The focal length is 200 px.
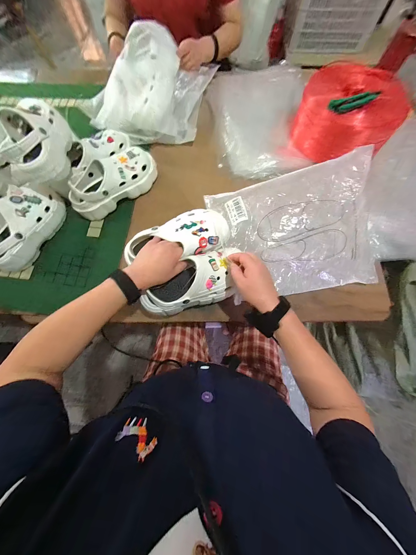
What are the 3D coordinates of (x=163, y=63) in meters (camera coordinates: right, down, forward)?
(-0.129, -0.625, 0.590)

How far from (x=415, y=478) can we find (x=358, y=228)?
119.4 centimetres

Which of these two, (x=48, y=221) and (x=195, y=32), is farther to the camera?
(x=195, y=32)

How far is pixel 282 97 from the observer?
65.9 cm

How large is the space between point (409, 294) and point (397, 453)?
0.904m

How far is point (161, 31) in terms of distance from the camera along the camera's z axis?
59.1 centimetres

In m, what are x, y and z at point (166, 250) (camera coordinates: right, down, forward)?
(-0.084, -0.053, 0.406)

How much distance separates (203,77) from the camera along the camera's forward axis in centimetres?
68.9

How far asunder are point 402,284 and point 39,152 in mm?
923

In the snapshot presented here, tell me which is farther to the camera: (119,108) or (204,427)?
(119,108)

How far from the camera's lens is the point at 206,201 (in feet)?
1.577

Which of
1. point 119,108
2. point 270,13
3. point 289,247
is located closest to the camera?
point 289,247

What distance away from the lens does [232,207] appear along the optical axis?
0.455 meters

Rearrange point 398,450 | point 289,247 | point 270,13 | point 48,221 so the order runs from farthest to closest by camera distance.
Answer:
point 270,13 → point 398,450 → point 48,221 → point 289,247

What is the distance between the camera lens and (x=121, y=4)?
0.701 metres

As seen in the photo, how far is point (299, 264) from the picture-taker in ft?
1.584

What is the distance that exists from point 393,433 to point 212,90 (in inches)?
63.10

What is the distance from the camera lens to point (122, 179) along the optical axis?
0.554 meters

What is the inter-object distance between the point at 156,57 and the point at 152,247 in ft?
1.966

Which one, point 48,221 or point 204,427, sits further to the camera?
point 48,221

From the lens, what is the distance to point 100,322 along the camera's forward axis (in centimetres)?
34.3

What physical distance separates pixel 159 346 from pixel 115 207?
0.436 m

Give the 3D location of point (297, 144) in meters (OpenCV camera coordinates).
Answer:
(0.298, -0.440, 0.668)
